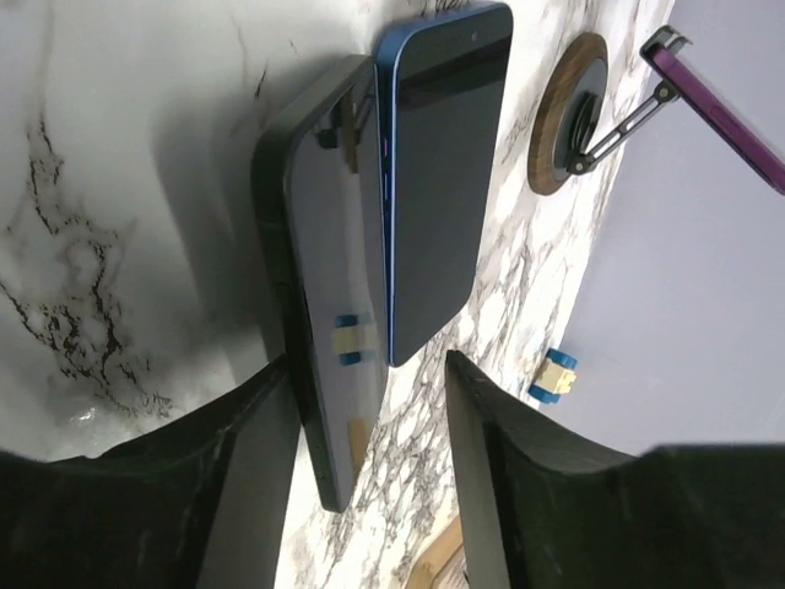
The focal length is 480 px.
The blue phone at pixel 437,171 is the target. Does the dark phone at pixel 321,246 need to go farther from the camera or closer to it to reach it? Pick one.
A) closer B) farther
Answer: B)
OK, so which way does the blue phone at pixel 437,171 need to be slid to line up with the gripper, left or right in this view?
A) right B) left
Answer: B)
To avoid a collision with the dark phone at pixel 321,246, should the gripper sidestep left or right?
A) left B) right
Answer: B)
